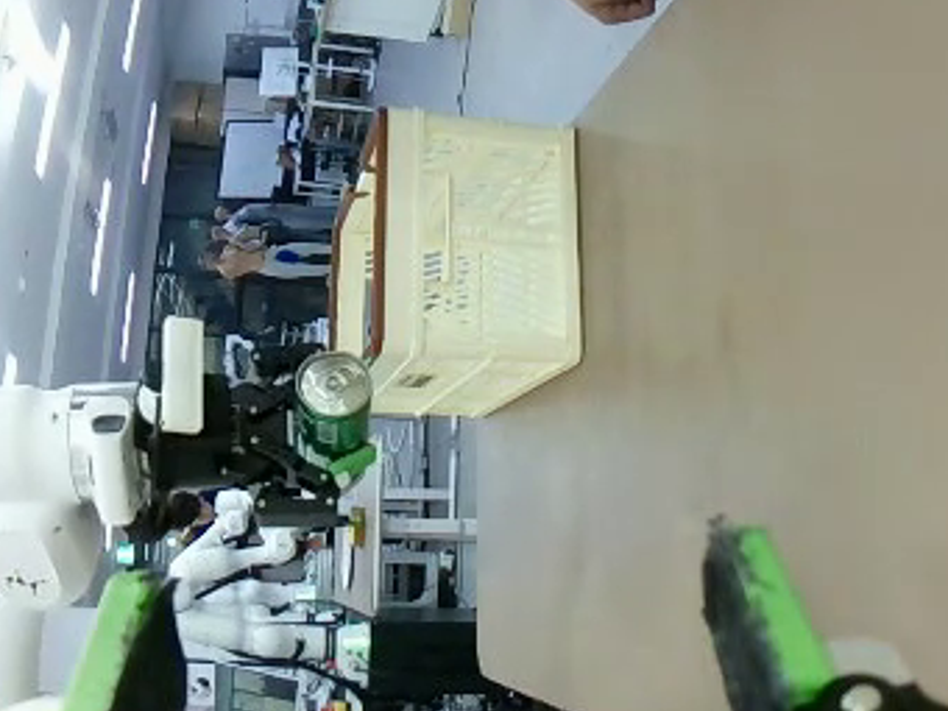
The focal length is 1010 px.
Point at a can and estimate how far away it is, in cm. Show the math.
Pixel: (333, 383)
Endpoints: (299, 405), (369, 405)
Size in the image = 369 − 299 = 70 px
Physical size ≈ 4.9 cm
Depth = focal length × physical size ÷ size in the image = 1010 × 4.9 ÷ 70 = 70.7 cm
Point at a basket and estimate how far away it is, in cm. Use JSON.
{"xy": [458, 224], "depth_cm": 96.7}
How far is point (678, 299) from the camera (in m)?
0.772
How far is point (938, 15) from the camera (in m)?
0.475
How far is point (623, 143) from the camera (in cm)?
90.6
